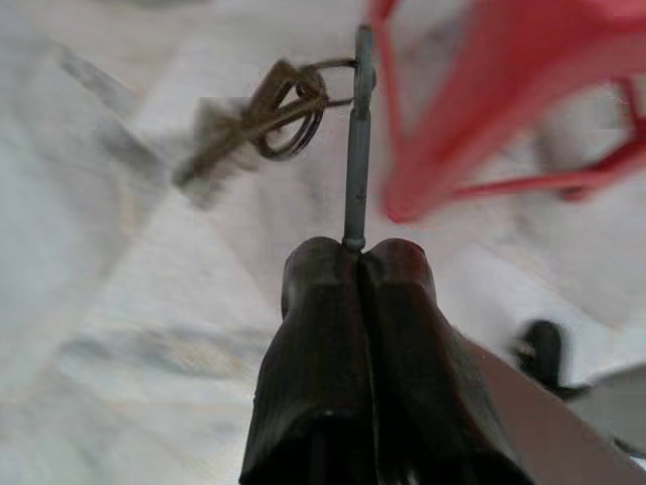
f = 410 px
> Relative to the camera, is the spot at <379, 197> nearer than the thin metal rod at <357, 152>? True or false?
False
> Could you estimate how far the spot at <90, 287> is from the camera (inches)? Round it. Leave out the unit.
26
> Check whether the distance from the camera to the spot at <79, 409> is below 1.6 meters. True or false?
True
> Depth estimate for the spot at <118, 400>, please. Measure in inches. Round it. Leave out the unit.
26
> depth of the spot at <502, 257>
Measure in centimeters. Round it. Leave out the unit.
64
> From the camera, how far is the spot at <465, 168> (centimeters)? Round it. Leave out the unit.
41
